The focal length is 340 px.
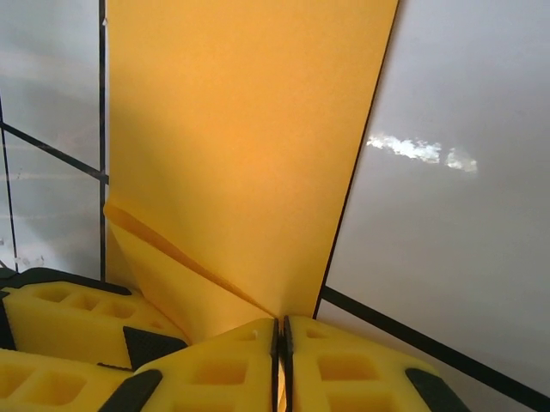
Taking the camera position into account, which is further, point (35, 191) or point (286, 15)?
point (35, 191)

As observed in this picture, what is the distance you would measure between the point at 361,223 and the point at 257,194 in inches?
1.16

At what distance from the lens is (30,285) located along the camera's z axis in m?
0.119

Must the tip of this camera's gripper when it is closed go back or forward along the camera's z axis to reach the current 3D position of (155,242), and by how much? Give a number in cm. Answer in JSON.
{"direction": "forward", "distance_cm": 2.9}

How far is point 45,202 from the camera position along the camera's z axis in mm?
174

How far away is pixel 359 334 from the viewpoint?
84mm

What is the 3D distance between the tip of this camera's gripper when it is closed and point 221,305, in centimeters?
2.5

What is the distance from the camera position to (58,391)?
0.276ft

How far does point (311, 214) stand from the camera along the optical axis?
8.4 centimetres

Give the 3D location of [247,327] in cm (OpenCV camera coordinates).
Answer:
(-0.7, 2.9, 8.3)

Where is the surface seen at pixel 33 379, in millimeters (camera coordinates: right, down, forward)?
(-57, 41, 80)

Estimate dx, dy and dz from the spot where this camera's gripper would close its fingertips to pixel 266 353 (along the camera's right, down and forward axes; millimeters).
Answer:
(-4, -5, -23)

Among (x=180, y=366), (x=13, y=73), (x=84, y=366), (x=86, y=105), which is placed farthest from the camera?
(x=13, y=73)

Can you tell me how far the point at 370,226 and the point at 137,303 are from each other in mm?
96

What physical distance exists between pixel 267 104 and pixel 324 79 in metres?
0.016

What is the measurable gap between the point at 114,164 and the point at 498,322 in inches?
5.11

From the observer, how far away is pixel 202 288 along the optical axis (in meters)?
0.111

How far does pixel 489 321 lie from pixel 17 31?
0.209m

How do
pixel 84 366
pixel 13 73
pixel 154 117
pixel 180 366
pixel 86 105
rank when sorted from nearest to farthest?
pixel 180 366 < pixel 84 366 < pixel 154 117 < pixel 86 105 < pixel 13 73

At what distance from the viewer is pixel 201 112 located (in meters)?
0.099

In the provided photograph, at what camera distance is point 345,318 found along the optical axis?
8.5 centimetres

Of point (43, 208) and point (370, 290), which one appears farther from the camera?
point (43, 208)

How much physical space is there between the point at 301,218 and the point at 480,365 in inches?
1.94

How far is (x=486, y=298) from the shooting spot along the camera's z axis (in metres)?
0.066

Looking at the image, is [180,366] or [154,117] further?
[154,117]

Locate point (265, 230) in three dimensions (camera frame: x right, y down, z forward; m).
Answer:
(-0.002, 0.006, 0.093)

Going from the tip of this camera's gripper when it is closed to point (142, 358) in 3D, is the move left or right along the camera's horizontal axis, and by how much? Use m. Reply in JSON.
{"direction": "left", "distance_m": 0.047}
